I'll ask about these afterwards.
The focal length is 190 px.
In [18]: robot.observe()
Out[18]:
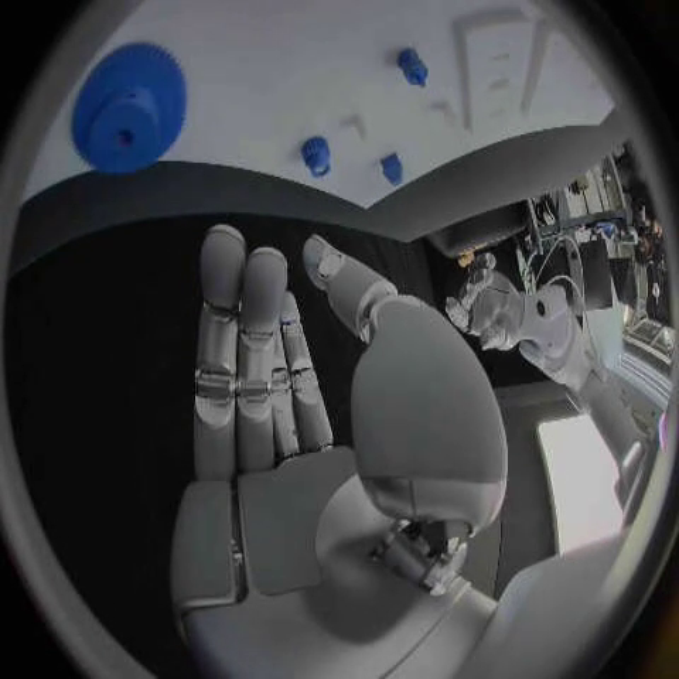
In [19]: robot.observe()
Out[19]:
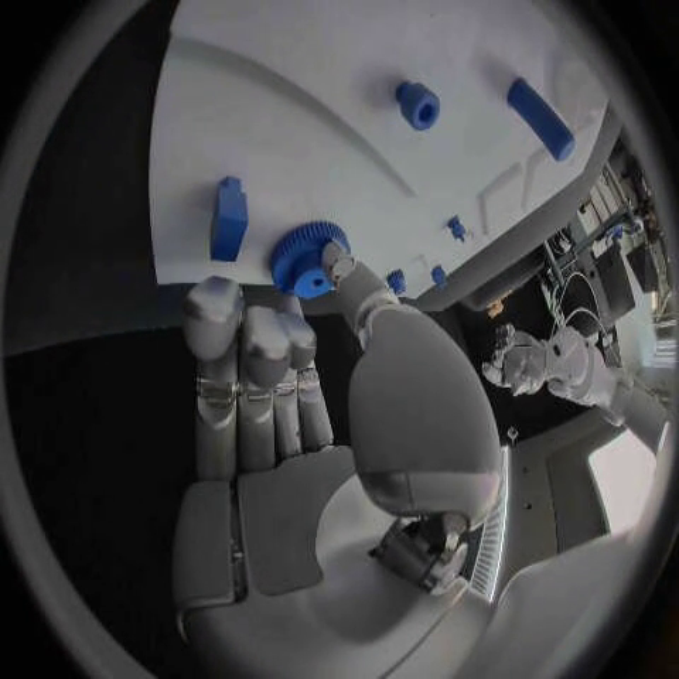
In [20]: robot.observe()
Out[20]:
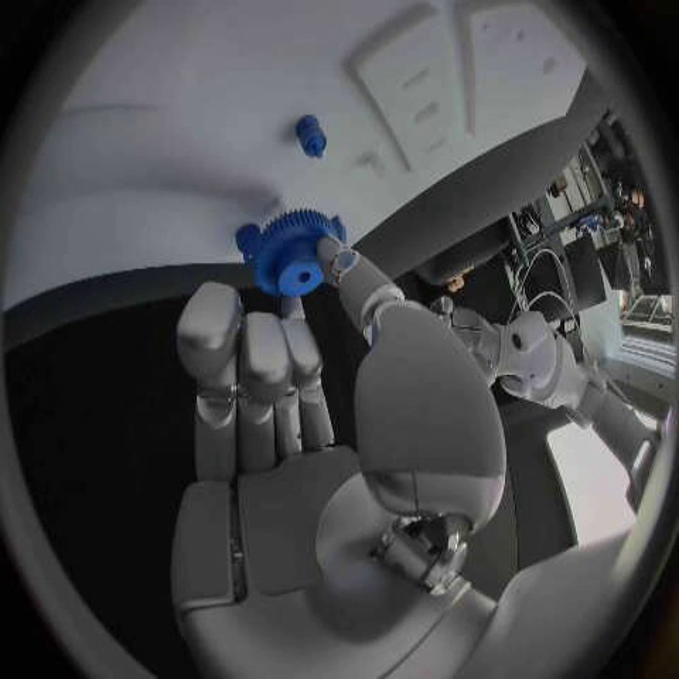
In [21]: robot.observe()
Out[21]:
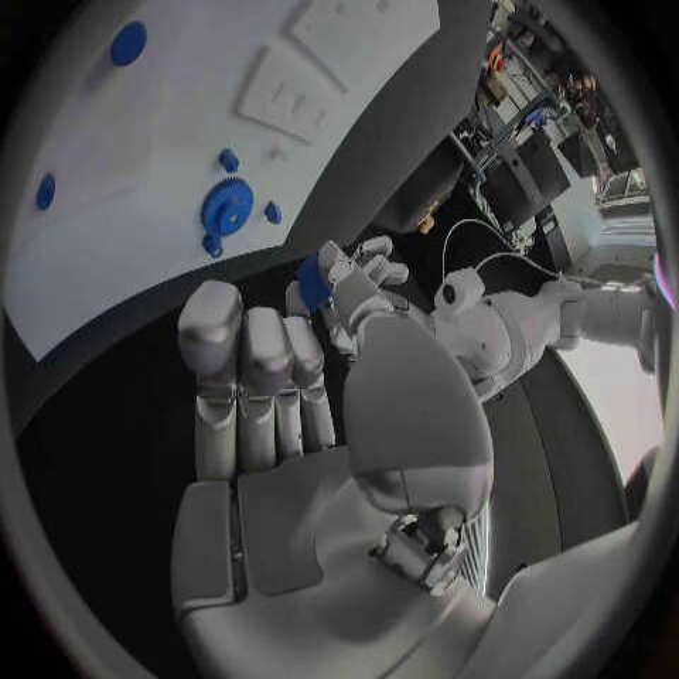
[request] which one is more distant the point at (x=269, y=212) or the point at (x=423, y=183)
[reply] The point at (x=423, y=183).
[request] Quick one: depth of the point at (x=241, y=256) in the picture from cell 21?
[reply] Roughly 0.272 metres.
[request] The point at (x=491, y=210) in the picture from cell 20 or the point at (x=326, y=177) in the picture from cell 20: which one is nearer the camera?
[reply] The point at (x=326, y=177) in the picture from cell 20.
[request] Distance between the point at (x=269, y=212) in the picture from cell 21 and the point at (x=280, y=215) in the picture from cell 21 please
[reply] Roughly 0.015 metres.
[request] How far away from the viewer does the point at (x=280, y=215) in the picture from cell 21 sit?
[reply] Roughly 0.226 metres.
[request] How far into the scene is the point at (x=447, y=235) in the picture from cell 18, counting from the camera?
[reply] Roughly 1.039 metres.
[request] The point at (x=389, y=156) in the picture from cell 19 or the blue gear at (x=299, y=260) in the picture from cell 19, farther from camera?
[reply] The blue gear at (x=299, y=260) in the picture from cell 19.
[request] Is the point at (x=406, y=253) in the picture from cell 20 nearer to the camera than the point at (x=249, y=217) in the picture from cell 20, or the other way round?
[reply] The point at (x=249, y=217) in the picture from cell 20.
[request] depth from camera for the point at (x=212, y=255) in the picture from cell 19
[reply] Roughly 0.068 metres.
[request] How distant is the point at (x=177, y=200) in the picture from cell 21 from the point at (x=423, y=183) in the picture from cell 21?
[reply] Roughly 1.283 metres.
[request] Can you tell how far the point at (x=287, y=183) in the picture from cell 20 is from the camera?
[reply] Roughly 0.114 metres.
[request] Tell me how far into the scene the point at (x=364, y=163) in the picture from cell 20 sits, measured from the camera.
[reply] Roughly 0.122 metres.
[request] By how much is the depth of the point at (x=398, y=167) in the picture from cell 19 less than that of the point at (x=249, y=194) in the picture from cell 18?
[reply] 0.077 metres.
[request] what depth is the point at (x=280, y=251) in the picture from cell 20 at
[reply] Roughly 0.110 metres.
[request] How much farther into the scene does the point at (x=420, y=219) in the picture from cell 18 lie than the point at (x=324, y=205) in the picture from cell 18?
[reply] Roughly 0.176 metres.
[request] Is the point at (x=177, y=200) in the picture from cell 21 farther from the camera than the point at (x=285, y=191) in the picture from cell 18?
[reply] No.
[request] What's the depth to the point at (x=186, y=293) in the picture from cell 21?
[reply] Roughly 0.222 metres.
